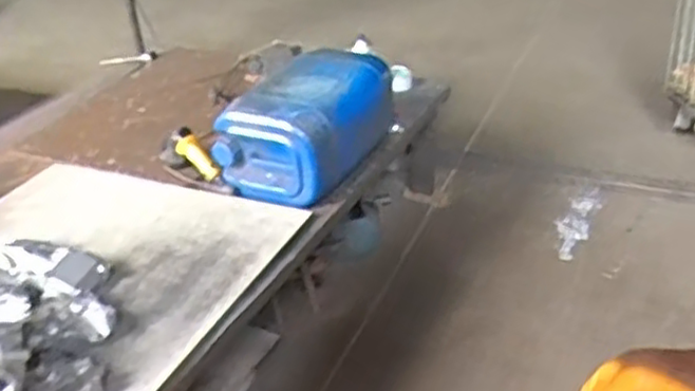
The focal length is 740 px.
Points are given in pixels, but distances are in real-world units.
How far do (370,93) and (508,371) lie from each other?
77.5 cm

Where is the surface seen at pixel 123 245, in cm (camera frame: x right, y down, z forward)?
(-51.2, 11.5, 169.3)

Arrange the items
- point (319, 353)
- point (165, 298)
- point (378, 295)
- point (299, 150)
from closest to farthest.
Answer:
point (165, 298), point (299, 150), point (319, 353), point (378, 295)

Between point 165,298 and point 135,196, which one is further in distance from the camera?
point 135,196

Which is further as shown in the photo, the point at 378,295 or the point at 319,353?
the point at 378,295

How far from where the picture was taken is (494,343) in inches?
77.36

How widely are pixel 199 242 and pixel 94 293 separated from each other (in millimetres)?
273

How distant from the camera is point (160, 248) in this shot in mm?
1670

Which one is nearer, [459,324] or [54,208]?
[54,208]

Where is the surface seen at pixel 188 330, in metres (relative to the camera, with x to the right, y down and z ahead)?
(-0.299, 0.253, 1.395)

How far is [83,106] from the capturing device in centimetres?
222.1

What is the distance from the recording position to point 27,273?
150.9 cm

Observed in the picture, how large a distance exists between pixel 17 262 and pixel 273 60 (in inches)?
45.87

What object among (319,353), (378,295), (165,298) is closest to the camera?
(165,298)

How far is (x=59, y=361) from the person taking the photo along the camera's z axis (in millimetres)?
1313

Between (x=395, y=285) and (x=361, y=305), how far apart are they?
5.21 inches

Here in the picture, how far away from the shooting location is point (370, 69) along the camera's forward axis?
1.904 metres

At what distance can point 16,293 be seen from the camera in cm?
138.4

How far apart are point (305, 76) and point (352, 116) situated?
0.501 ft

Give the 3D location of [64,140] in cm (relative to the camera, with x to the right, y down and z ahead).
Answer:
(-79.9, -15.7, 209.9)

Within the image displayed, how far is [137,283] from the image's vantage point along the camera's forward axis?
1.538 metres

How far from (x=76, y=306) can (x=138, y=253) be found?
250mm

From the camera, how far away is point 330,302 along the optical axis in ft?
7.005
